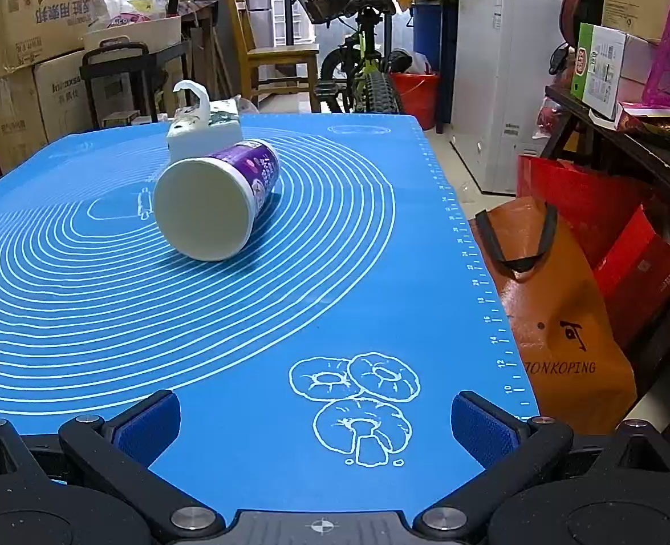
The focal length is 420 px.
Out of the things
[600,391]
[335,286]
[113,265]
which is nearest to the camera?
[335,286]

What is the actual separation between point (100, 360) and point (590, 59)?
3.650 feet

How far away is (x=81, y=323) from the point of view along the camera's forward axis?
25.8cm

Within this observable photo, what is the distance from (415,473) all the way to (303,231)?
22.7 centimetres

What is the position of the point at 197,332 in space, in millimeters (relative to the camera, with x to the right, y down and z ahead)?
(-85, 37, 251)

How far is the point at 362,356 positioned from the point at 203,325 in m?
0.101

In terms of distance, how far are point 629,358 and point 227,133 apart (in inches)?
32.26

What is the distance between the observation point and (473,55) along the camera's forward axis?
4.759 feet

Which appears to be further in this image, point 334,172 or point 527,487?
point 334,172

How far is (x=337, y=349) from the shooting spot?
9.52 inches

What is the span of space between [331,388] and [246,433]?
0.167 feet

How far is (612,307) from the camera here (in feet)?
2.307

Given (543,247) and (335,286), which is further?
(543,247)

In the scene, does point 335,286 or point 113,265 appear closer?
point 335,286

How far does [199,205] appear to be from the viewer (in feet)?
0.965

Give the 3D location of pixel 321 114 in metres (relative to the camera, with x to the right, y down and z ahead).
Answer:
(-0.022, -0.262, 0.674)

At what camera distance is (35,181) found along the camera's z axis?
19.87 inches

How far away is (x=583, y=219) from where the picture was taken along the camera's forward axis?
0.887 meters

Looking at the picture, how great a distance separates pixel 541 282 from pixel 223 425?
56.8 centimetres

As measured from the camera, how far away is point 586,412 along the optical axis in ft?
1.857

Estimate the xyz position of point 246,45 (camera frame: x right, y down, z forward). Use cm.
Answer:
(-40.1, -104.9, 174.2)

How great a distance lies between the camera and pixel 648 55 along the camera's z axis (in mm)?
635

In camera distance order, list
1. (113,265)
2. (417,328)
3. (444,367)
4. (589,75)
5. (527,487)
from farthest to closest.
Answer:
(589,75) > (113,265) > (417,328) > (444,367) > (527,487)
